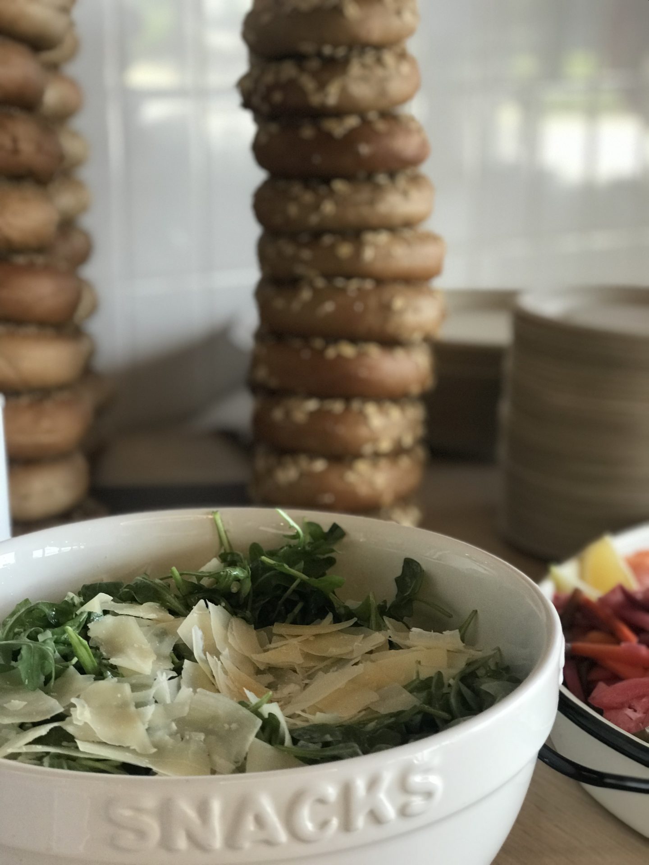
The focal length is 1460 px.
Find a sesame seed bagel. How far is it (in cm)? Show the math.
Pixel: (351, 310)
Edges: (258, 306), (443, 313)
Apparent span = sqrt((443 - 258)**2 + (313 - 306)**2) = 185 px
Actual span ~ 11.0 cm
Distance = focal length * actual span / apparent span = 1460 * 11.0 / 185 = 86.8 cm
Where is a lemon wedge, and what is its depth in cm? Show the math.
Pixel: (605, 567)
Edges: (586, 548), (634, 591)
Apparent span = sqrt((634 - 586)**2 + (591 - 548)**2) = 64 px
Actual span ~ 3.7 cm
Distance = focal length * actual span / apparent span = 1460 * 3.7 / 64 = 84.4 cm
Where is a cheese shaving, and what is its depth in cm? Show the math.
Pixel: (112, 715)
Edges: (85, 690), (151, 752)
Apparent span = sqrt((151 - 85)**2 + (752 - 690)**2) = 91 px
Actual span ~ 3.4 cm
Distance = focal length * actual span / apparent span = 1460 * 3.4 / 91 = 54.5 cm
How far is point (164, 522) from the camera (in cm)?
67.9
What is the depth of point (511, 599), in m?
0.612
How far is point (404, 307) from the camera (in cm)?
87.2
